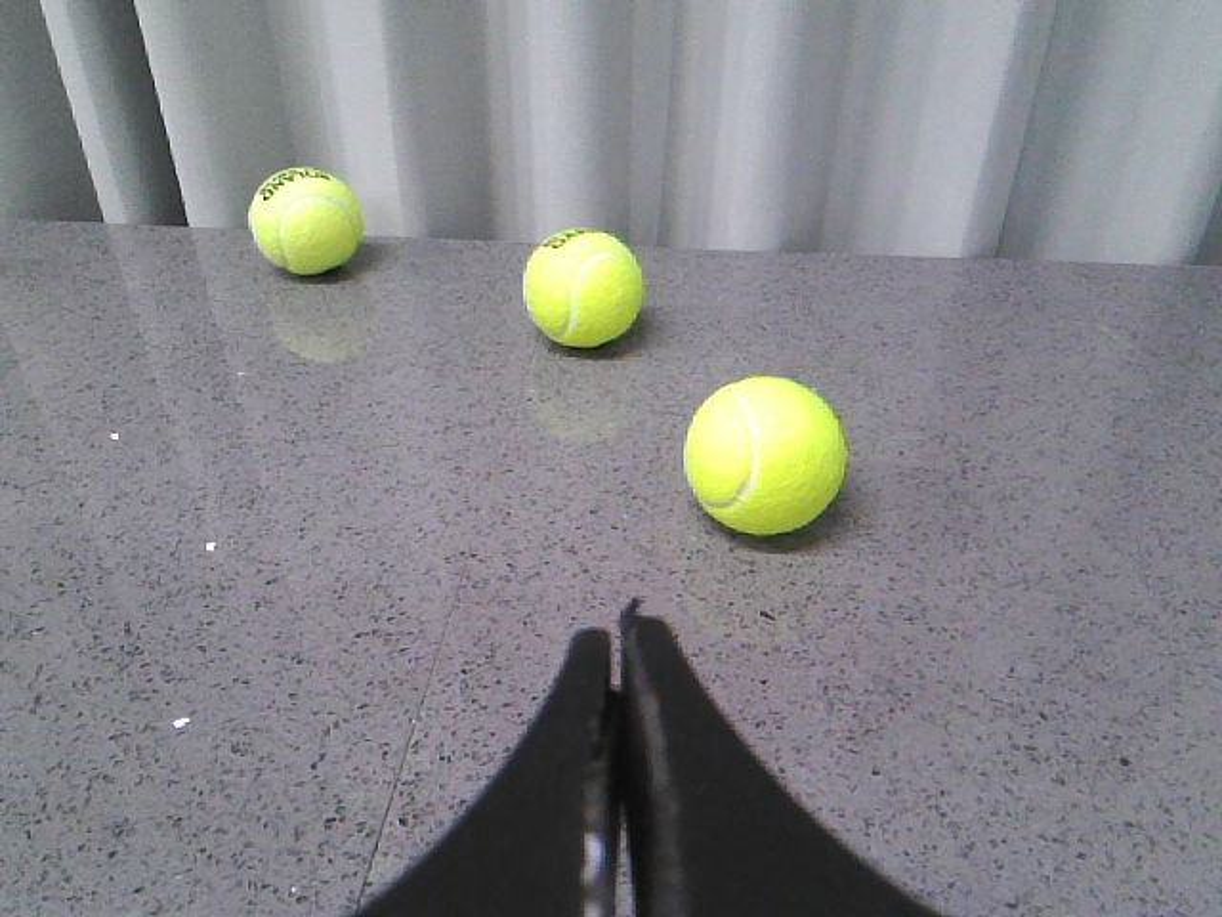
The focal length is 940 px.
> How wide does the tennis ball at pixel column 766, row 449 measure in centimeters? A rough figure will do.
7
